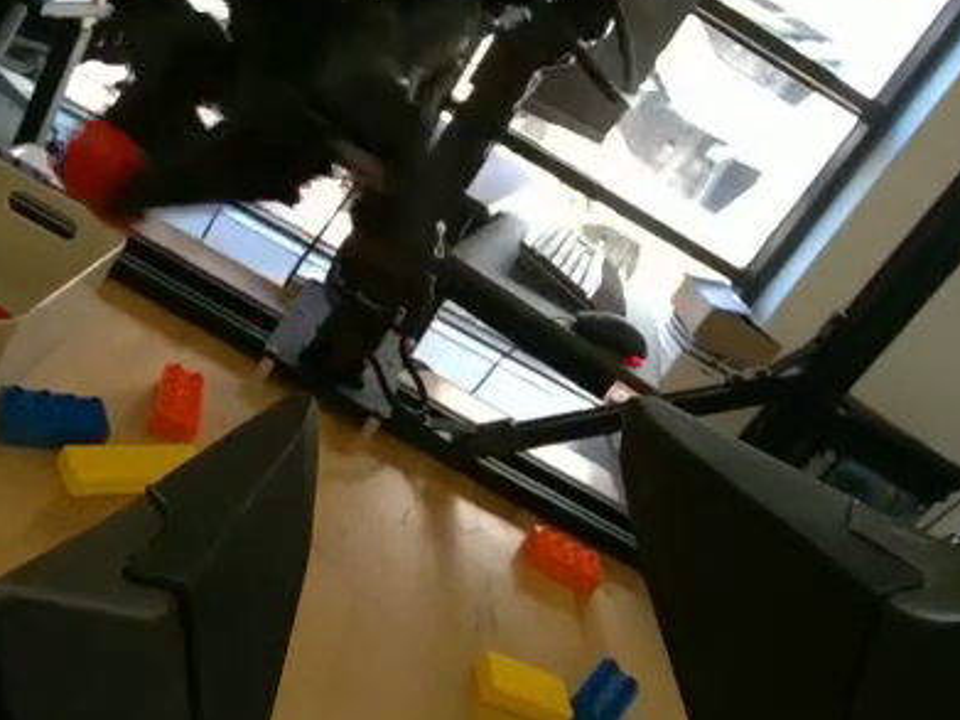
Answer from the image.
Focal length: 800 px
### One statement says the blue block seen at (45, 421) is right of the image centre; another says it is left. Which should be accepted, the second or the first?
1: the first
2: the second
2

### If this photo were flipped left to right, which half would the blue block seen at (45, 421) appear in, left or right?
1: right
2: left
1

